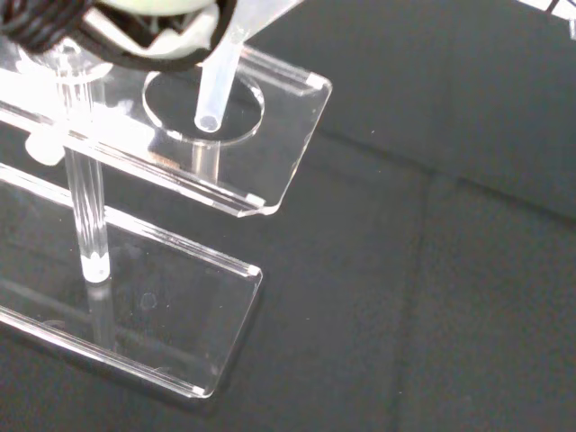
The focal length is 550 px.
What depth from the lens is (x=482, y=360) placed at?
38.9 cm

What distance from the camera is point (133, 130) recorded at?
0.642 feet

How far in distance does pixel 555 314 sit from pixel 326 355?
19.1cm

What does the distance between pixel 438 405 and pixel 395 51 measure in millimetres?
360

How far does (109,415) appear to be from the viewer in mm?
314

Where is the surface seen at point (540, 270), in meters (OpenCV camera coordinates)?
(0.201, 0.043, 0.448)

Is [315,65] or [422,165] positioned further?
[315,65]

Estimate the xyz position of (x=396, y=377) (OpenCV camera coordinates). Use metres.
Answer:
(0.070, 0.107, 0.366)

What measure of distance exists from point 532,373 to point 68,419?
1.002ft

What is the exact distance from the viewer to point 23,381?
31.4 centimetres

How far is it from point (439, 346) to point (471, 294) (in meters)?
0.055

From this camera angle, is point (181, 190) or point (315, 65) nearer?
point (181, 190)

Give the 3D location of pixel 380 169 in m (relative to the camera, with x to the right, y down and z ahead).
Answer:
(0.077, -0.041, 0.471)

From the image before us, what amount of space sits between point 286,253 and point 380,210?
0.093 metres

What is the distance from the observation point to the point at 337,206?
437 millimetres

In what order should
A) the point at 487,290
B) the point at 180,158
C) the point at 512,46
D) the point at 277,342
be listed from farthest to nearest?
the point at 512,46 > the point at 487,290 > the point at 277,342 > the point at 180,158

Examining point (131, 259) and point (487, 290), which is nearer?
point (131, 259)

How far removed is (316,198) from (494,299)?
0.156 meters

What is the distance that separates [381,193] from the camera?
455 mm

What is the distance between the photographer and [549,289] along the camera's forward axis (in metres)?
0.438

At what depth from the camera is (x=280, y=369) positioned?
1.153ft

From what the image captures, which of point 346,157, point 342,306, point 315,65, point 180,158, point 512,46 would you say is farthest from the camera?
point 512,46

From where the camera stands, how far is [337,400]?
0.348 metres
